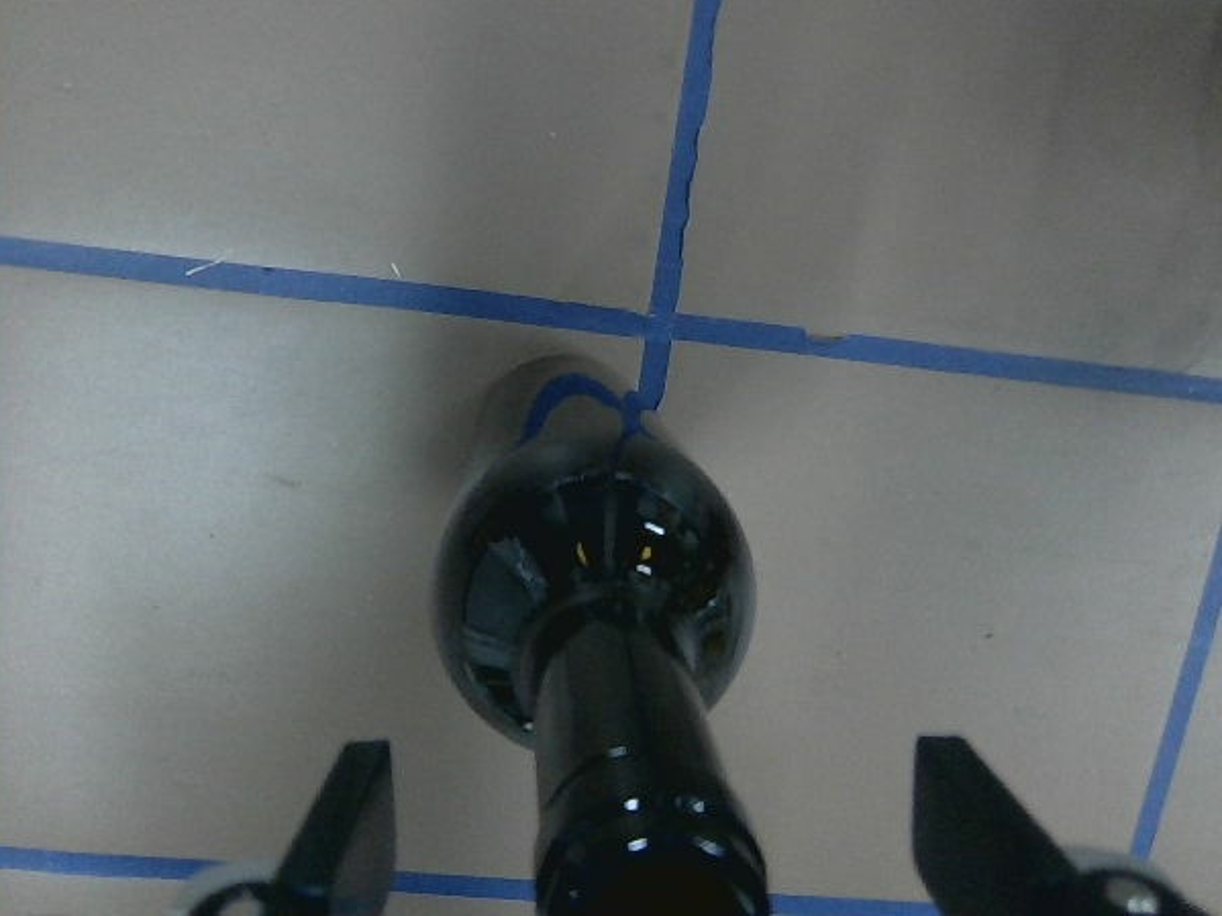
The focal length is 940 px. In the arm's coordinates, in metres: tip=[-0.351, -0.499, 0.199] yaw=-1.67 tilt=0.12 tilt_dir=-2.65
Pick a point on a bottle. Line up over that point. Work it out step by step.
Bottle: at (594, 615)
Going straight down, the gripper lands at: (573, 475)
Offset right in the picture ~ -0.007 m (measured parallel to the ground, though from here the point appears right of the landing spot)
Offset up in the picture ~ 0.023 m (measured parallel to the ground, though from here the point appears below the landing spot)
Picture right, in the arm's axes = (cos(yaw), sin(yaw)) = (cos(-1.67), sin(-1.67)) = (-0.099, -0.995)
Picture up, in the arm's axes = (-sin(yaw), cos(yaw)) = (0.995, -0.099)
Move = offset right * picture right + offset up * picture up = -0.007 * (-0.099, -0.995) + 0.023 * (0.995, -0.099) = (0.024, 0.005) m
Target = tip + move = (-0.351, -0.499) + (0.024, 0.005) = (-0.327, -0.494) m
Distance to move = sqrt(0.024**2 + 0.005**2) = 0.025 m
Lined up to begin with (within 0.02 m)? 0.025 >= 0.02, so no
